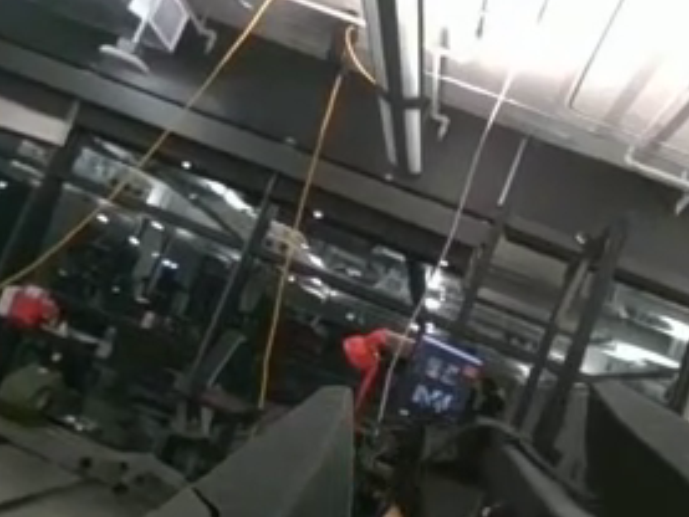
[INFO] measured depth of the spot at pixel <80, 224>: 5.10 m.
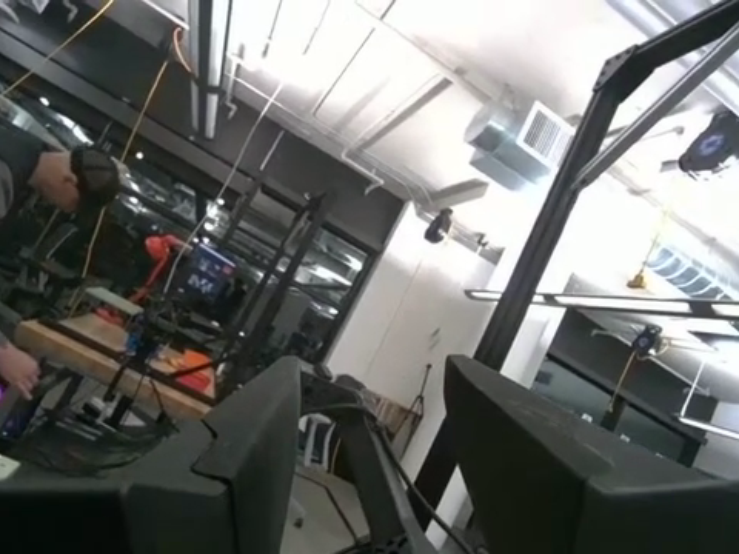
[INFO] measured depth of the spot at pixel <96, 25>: 4.26 m.
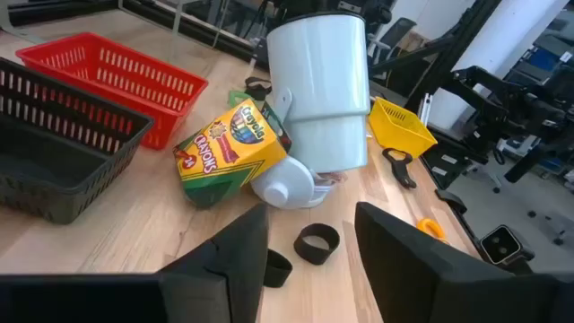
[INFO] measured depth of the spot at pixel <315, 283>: 0.27 m.
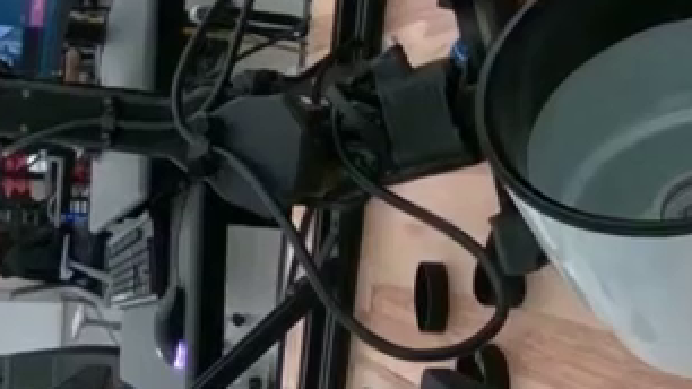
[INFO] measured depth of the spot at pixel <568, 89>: 0.29 m.
